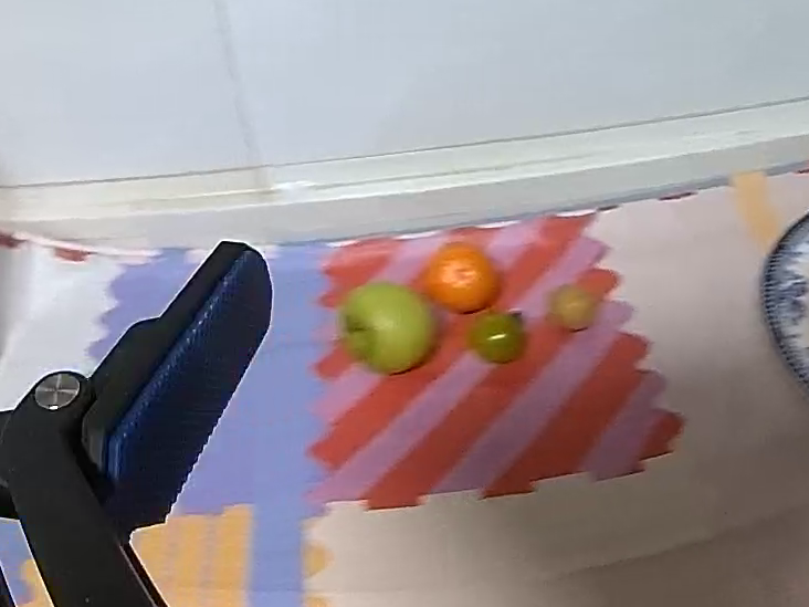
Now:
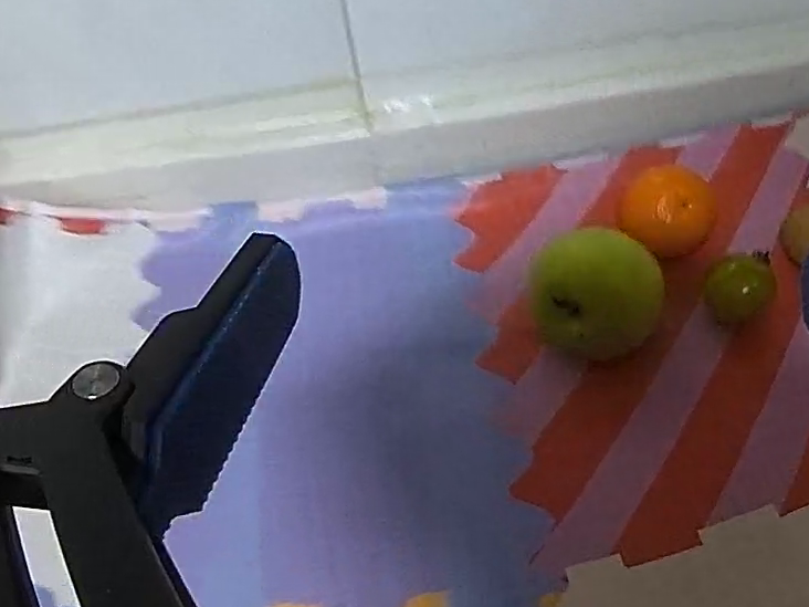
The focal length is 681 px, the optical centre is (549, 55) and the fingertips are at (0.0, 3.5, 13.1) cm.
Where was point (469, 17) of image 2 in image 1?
[332, 127]
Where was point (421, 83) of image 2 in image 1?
[303, 172]
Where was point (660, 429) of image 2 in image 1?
[417, 426]
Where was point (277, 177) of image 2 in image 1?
[203, 231]
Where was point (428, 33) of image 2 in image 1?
[305, 139]
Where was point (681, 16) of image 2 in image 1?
[508, 128]
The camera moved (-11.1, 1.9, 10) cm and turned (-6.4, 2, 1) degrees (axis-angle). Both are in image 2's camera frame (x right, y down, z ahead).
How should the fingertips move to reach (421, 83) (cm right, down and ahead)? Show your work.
Same point in image 1: (303, 172)
Lens distortion: too large to triangulate
Depth by eye ≈ 30.7 cm
Right of the camera = (x - centre x) × depth / focal length = (421 - 549) × 30.7 / 681 = -5.8 cm
Down from the camera = (y - centre y) × depth / focal length = (83 - 55) × 30.7 / 681 = 1.3 cm
From the fingertips = (right, down, depth) - fingertips = (-5.8, 1.3, 30.7) - (0.0, 3.5, 13.1) = (-5.8, -2.2, 17.6) cm
Between the fingers? no
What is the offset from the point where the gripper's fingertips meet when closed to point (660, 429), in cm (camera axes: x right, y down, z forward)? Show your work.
Same point in image 1: (417, 426)
Lens distortion: too large to triangulate
Depth by eye ≈ 21.0 cm
Right of the camera ≈ 3.9 cm
Down from the camera ≈ 13.1 cm
From the fingertips = (right, down, depth) - fingertips = (3.9, 13.1, 21.0) - (0.0, 3.5, 13.1) = (3.9, 9.6, 7.9) cm
Between the fingers? no
